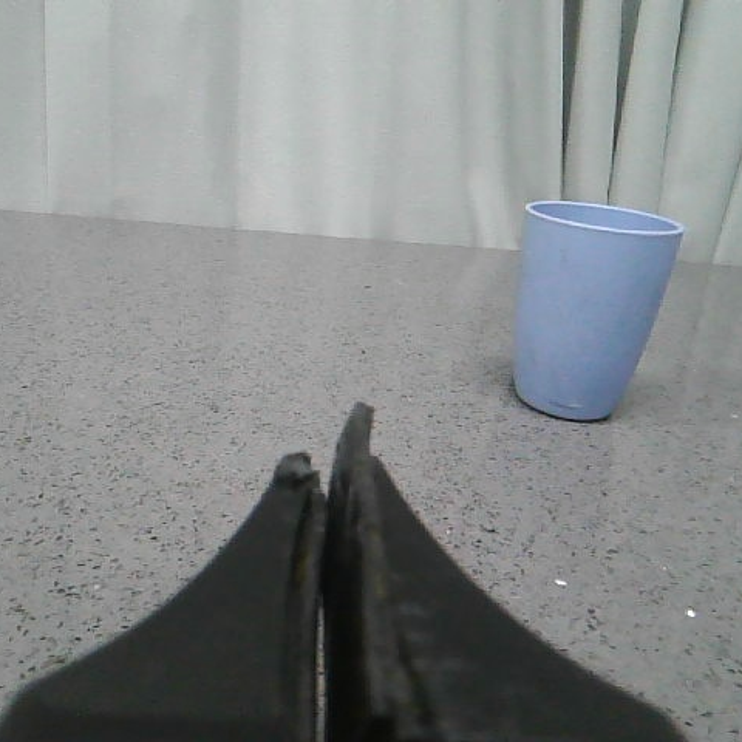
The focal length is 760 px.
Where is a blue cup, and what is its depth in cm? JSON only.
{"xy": [594, 306], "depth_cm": 37.3}
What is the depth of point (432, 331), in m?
0.528
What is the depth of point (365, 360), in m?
0.465
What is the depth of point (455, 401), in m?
0.419
